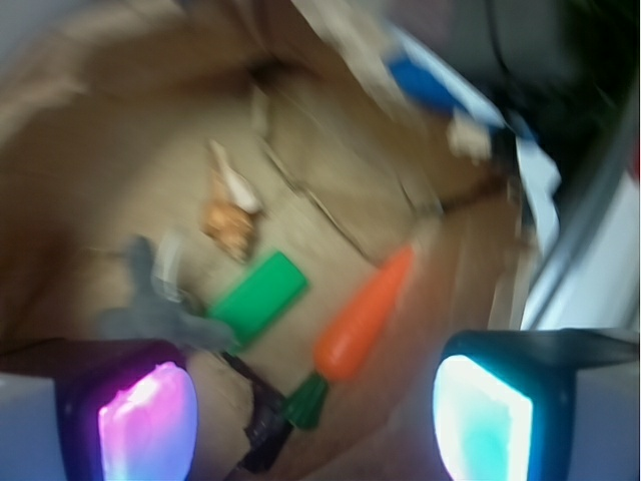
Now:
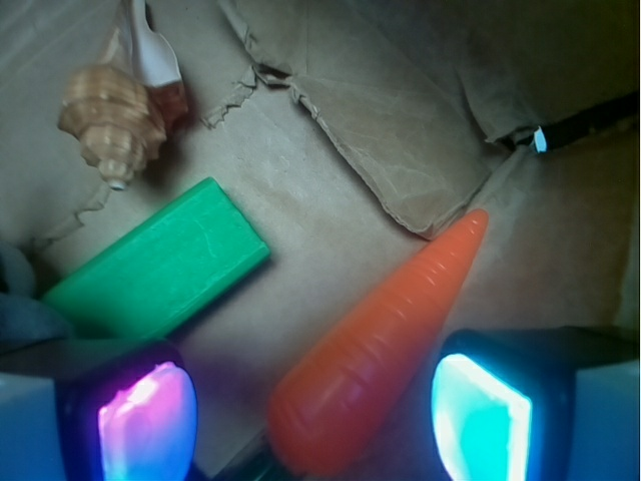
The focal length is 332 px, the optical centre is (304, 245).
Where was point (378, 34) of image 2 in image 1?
[351, 153]
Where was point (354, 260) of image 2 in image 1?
[349, 280]
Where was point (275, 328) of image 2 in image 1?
[313, 318]
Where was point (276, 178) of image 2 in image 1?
[306, 242]
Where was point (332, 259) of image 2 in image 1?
[338, 281]
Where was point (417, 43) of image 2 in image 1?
[374, 156]
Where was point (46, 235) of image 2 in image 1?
[193, 284]
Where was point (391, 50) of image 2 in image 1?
[359, 161]
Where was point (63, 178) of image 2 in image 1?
[197, 253]
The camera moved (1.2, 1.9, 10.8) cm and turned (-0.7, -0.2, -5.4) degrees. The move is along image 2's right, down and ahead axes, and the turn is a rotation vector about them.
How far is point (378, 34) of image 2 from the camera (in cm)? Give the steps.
Same point in image 1: (351, 153)
Lens distortion: too large to triangulate
Depth by eye ≈ 12.8 cm
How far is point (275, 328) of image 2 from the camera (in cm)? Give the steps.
Same point in image 1: (313, 318)
Lens distortion: small
With the camera's turn undone = (313, 318) rotated by (0.7, 0.2, 5.4) degrees = (307, 314)
Parallax in x = 307 - 275 = 32 px
Pixels from centre = 307 - 304 = 3 px
Depth = (focal length × move right - pixels from centre × move ahead) / parallax = (332 × 1.2 - 3 × 10.8) / 32 = (398.4 - 32.4) / 32 = 366 / 32 = 11.4 cm
